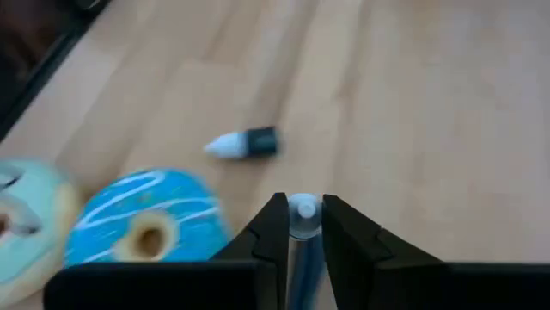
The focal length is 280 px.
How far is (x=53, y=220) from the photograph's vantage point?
153 mm

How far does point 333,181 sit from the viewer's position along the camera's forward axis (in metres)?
0.19

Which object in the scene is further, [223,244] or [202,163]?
[202,163]

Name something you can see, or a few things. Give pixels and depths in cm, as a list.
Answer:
- pale green donut [17, 214]: 15.3 cm
- white cap [302, 207]: 11.1 cm
- blue-iced donut [147, 228]: 15.0 cm

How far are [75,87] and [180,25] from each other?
101 mm

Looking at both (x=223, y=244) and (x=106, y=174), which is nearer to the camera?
(x=223, y=244)

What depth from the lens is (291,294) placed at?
15.9cm

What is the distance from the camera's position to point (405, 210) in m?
0.18

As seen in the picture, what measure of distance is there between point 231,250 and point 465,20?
11.60 inches

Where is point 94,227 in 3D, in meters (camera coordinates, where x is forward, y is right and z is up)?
(0.150, -0.099, -0.039)

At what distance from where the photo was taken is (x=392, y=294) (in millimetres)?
50

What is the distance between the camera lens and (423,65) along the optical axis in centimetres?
22.7

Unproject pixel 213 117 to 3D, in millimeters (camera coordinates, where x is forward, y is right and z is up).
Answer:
(208, -47, 29)

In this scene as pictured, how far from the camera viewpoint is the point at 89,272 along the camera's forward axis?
0.04 m

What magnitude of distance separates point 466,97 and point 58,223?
288 mm

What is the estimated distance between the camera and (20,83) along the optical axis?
21.9 centimetres

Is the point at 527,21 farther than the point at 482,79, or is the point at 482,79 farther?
the point at 527,21

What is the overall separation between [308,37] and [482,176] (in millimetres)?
170
